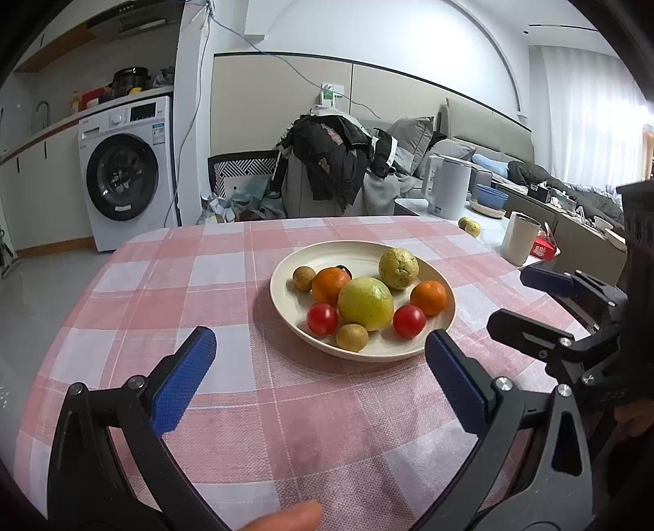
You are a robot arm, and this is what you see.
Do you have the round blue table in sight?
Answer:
No
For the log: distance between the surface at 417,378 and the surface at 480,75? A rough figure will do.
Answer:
3776 millimetres
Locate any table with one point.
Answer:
229,286
